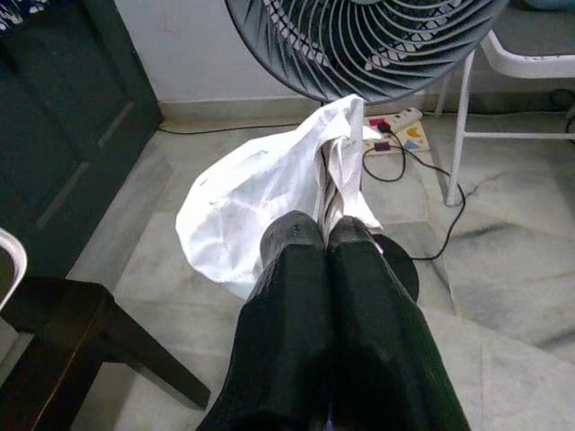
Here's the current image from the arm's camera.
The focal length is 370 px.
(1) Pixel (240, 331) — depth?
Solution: 6 centimeters
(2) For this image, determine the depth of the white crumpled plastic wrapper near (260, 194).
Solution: 12 centimeters
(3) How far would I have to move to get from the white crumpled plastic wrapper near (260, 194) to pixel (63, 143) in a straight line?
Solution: 101 centimeters
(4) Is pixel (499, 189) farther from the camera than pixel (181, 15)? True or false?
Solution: false
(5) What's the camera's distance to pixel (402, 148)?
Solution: 107 centimeters
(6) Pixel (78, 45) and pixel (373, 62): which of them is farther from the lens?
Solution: pixel (78, 45)
